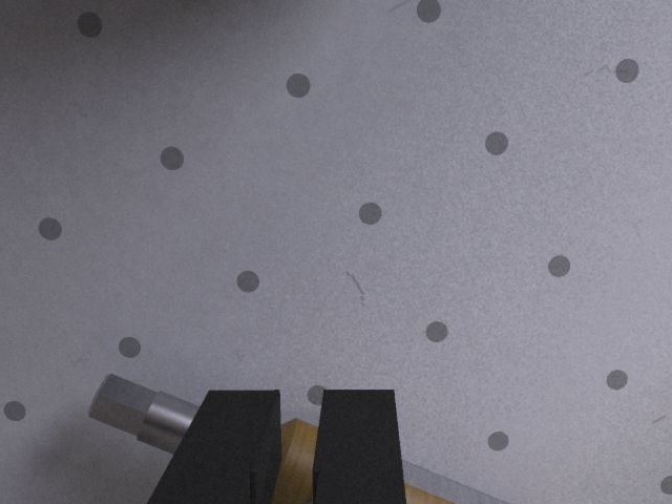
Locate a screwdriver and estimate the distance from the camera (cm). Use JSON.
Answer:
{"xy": [298, 444], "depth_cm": 12.4}

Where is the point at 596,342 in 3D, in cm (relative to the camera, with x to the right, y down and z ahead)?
(5.4, 1.9, 13.5)

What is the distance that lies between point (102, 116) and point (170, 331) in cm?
4.4

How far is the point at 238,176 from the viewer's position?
0.129m

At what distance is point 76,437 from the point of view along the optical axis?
0.141 metres

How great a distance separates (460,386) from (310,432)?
33mm

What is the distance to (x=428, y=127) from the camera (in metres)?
0.127

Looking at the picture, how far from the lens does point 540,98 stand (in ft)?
0.410

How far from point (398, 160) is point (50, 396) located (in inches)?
3.37

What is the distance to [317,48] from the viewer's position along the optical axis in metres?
0.124

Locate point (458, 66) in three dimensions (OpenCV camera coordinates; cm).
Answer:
(2.3, -3.5, 12.4)

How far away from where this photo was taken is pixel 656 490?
0.141 meters

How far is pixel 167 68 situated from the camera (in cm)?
12.6

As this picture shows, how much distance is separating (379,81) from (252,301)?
0.050 m

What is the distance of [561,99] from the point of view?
4.92 inches
